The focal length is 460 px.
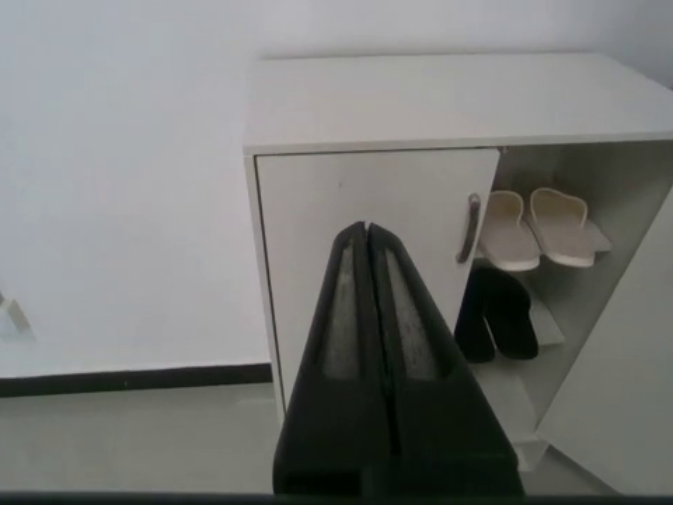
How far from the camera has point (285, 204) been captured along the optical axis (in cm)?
45.3

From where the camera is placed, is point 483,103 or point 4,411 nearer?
point 483,103

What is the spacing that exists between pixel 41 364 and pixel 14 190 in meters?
0.448

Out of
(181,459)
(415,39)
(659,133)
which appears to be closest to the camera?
(659,133)

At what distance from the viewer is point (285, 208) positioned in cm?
45.5

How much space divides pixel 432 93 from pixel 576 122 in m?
0.154

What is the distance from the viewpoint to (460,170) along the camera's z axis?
456mm

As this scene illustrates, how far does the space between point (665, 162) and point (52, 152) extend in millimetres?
843

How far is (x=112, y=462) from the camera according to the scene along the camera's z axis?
3.086 feet

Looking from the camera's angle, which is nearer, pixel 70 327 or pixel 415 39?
pixel 415 39

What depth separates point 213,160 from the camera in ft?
2.383

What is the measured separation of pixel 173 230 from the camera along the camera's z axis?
2.620ft

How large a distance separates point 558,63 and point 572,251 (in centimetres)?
25.7

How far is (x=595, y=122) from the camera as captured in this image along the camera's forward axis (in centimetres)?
46.5

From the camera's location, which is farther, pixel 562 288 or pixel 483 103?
pixel 562 288

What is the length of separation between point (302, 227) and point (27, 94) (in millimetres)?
482

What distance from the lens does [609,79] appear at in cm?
58.1

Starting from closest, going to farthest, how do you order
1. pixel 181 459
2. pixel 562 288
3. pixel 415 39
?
1. pixel 415 39
2. pixel 562 288
3. pixel 181 459

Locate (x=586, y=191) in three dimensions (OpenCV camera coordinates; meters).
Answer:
(0.383, -0.094, 0.708)

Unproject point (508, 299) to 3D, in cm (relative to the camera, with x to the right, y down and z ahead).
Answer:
(30.4, 8.3, 81.8)

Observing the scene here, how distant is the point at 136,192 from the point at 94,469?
604 mm

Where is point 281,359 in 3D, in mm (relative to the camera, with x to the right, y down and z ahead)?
(-75, 142, 604)

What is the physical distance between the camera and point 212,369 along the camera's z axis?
102.8cm
